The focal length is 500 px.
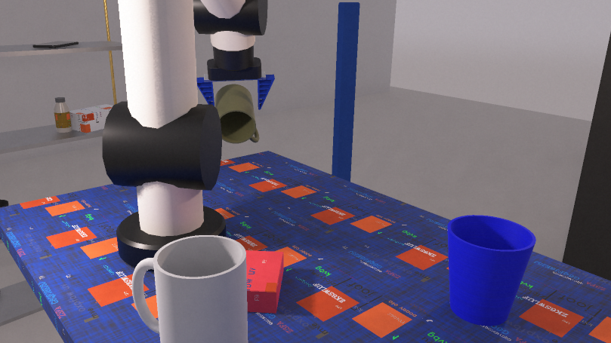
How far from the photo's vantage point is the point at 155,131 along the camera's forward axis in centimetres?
56.6

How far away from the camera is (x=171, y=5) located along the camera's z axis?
0.53 m

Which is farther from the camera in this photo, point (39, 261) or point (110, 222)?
point (110, 222)

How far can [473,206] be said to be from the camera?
262.7 cm

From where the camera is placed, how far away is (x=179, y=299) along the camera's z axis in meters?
0.38

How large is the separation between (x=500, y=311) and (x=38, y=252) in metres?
0.55

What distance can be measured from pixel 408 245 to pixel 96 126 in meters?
1.35

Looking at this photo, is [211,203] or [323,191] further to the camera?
[323,191]

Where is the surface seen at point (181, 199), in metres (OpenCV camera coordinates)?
(-0.150, 0.034, 0.603)

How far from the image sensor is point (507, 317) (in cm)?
52.1

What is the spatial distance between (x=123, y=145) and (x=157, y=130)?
43 millimetres

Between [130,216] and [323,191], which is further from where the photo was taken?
[323,191]

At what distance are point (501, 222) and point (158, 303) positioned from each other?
36.1cm

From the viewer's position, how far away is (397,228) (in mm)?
728

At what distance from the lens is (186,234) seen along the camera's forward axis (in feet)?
2.03

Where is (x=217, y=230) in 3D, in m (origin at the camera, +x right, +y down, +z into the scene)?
(-0.111, 0.074, 0.630)

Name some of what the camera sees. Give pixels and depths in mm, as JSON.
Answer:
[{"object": "cup", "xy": [486, 269], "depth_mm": 484}, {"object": "mug", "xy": [197, 303], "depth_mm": 383}]

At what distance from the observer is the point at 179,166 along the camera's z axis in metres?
0.57
